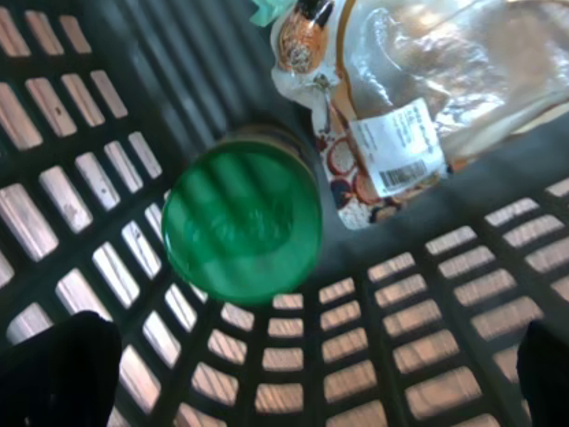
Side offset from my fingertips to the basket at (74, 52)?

Should be 11.3 cm left.

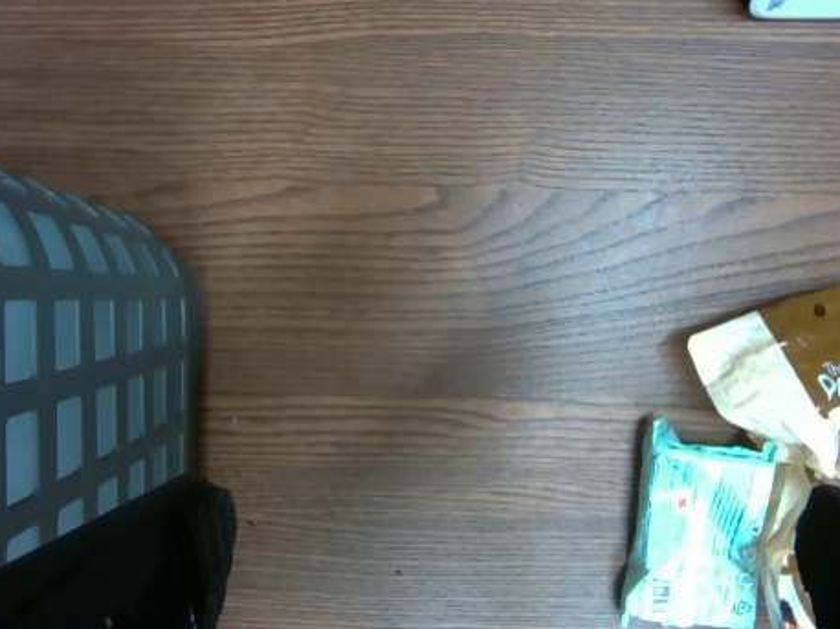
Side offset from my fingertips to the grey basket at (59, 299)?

Should be 15.0 cm left.

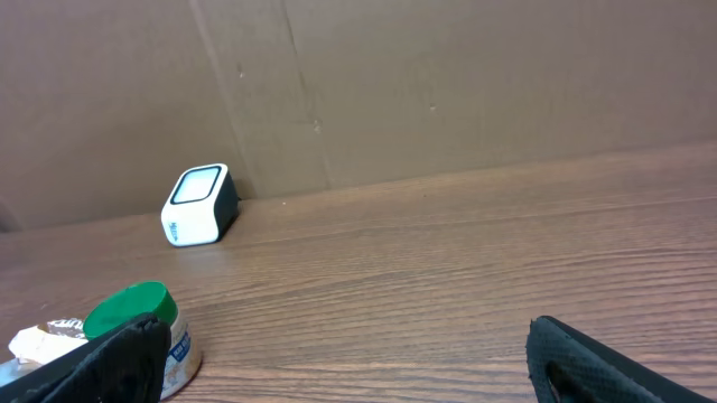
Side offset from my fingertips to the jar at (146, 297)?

Should be 18.2 cm left.

